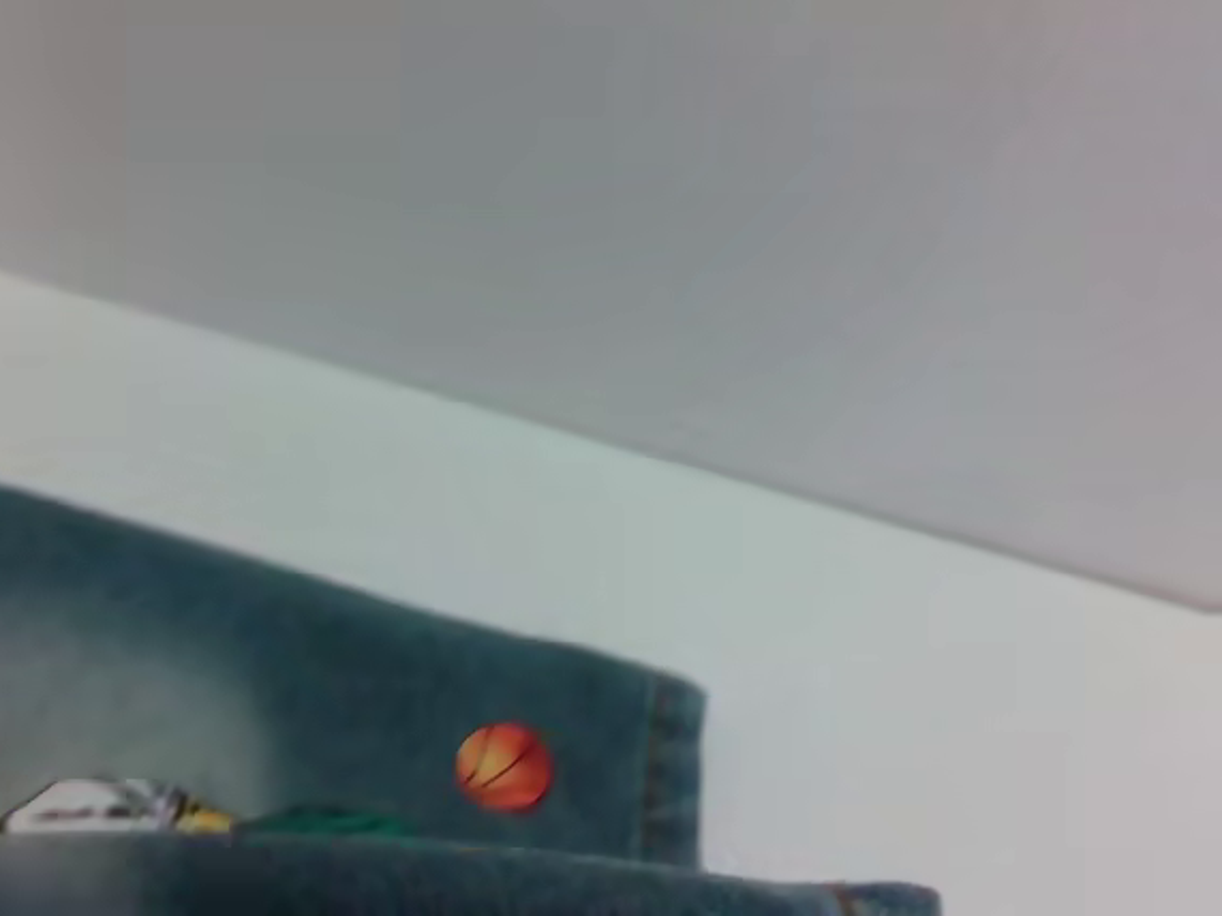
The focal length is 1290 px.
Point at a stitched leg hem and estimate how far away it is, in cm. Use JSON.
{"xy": [670, 769], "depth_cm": 37.9}
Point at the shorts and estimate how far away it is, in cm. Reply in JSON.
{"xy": [172, 660], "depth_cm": 38.0}
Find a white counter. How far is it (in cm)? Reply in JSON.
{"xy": [878, 596], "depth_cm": 45.9}
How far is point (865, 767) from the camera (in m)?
0.40
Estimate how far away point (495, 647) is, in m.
0.40
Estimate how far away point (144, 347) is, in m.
0.49
